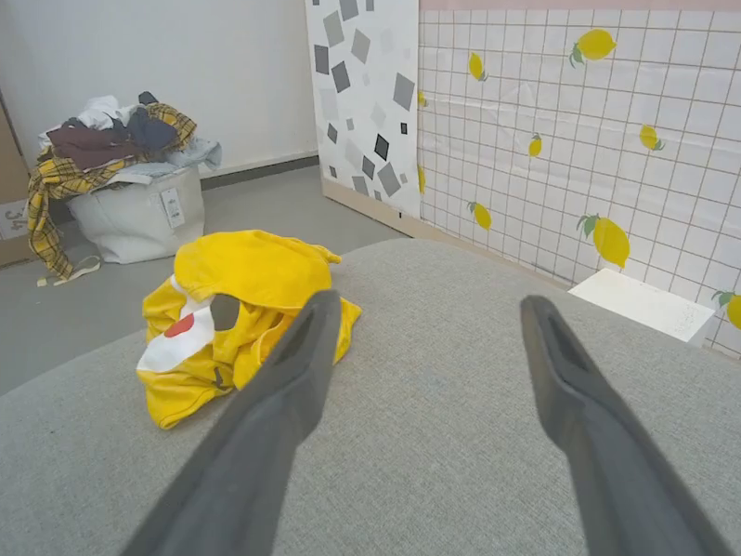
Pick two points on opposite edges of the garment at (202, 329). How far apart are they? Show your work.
Real span ≈ 14.9 cm
Edge pixels: (146, 395), (281, 237)
Apparent span = √((281 - 146)² + (395 - 237)²) = 208 px
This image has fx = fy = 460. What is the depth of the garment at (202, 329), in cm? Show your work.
Depth = focal length × real span / apparent span = 460 × 14.9 / 208 = 33.0 cm
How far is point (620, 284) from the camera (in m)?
0.916
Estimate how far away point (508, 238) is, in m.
1.142
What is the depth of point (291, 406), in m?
0.079
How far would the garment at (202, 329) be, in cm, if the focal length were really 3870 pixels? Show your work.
Depth = focal length × real span / apparent span = 3870 × 14.9 / 208 = 277.2 cm
